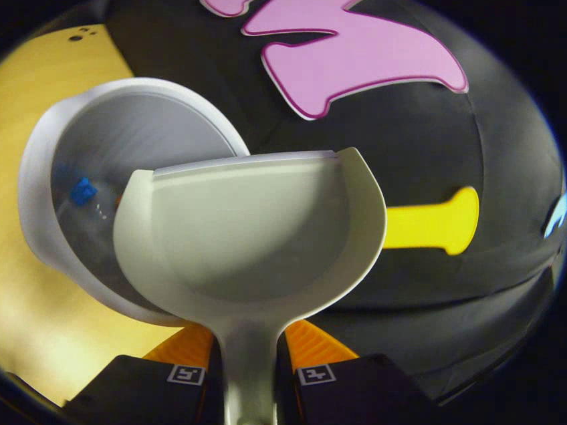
Query: Estimate the camera's range to the dustpan at x=249, y=234.
A) 29.4 centimetres
B) 8.3 centimetres
C) 4.4 centimetres
D) 15.6 centimetres
Result: D
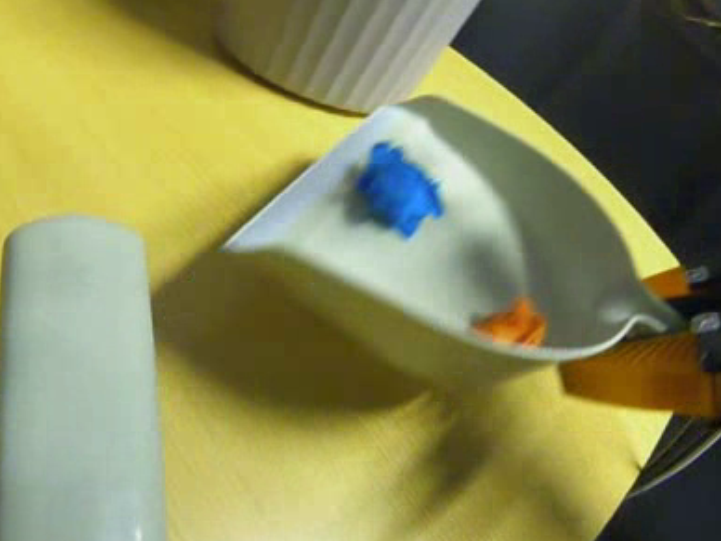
Query: Estimate the camera's range to the small broom at x=77, y=450.
A) 25.3 centimetres
B) 16.2 centimetres
C) 10.3 centimetres
Result: C
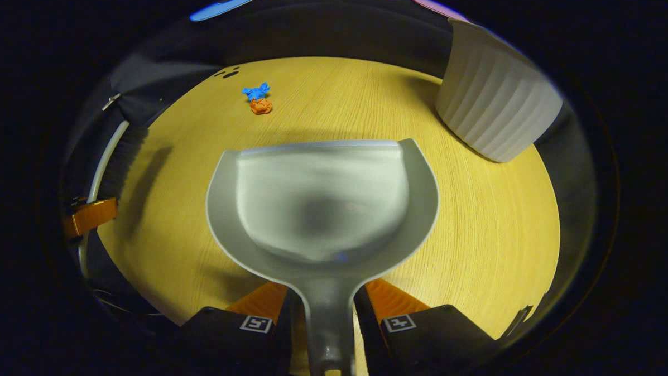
Query: Estimate the camera's range to the dustpan at x=322, y=207.
A) 16.0 centimetres
B) 9.8 centimetres
C) 26.2 centimetres
Result: A
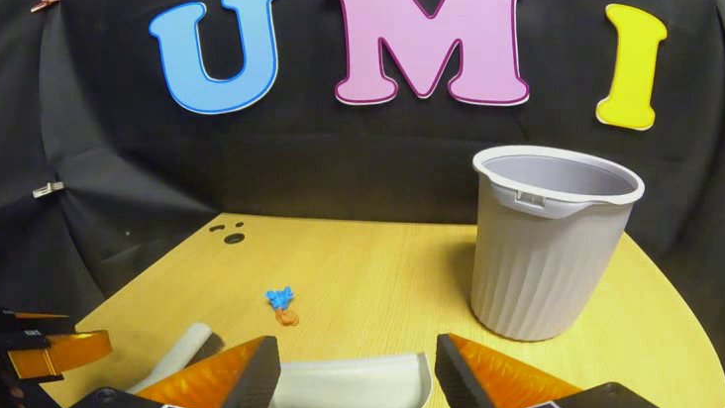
Query: Estimate the camera's range to the ribbed white garbage bin at x=551, y=251.
A) 28.9 centimetres
B) 15.2 centimetres
Result: A
